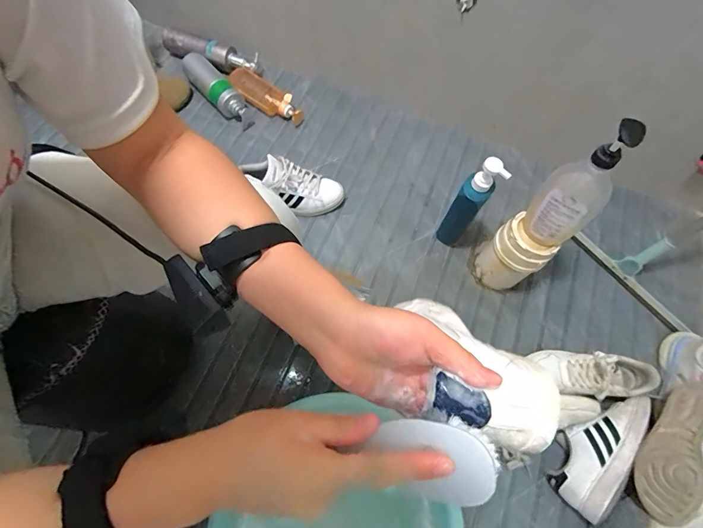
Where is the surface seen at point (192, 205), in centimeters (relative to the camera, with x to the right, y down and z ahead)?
(-12.9, -4.7, 29.0)

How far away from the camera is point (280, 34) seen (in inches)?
44.92

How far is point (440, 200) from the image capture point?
2.999ft

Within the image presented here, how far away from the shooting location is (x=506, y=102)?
0.97 m

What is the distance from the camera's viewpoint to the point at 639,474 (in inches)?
24.84

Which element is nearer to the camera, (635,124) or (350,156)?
(635,124)

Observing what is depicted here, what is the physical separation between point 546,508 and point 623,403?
248mm

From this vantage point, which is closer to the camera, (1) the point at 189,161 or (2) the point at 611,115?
(1) the point at 189,161

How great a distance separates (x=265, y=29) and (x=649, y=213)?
4.025ft

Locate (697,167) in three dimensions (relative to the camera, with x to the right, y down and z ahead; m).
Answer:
(0.807, -0.223, 0.832)

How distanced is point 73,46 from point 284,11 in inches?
42.11

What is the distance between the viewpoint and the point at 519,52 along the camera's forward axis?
869 mm

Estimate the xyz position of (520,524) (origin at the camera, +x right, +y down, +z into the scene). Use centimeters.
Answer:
(31.4, 48.4, 66.3)

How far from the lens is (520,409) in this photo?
24.4 centimetres

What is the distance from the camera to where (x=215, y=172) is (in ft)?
0.98

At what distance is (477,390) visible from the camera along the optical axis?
0.796ft

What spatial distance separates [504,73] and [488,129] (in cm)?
15.0

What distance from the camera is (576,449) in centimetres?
66.2

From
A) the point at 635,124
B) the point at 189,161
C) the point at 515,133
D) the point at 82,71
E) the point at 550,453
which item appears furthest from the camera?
the point at 515,133

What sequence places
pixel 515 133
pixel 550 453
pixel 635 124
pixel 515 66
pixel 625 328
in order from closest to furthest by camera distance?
pixel 635 124 < pixel 550 453 < pixel 625 328 < pixel 515 66 < pixel 515 133

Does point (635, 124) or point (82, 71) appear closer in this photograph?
point (82, 71)

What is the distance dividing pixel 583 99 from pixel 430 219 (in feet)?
1.45

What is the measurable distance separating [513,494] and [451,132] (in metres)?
0.85
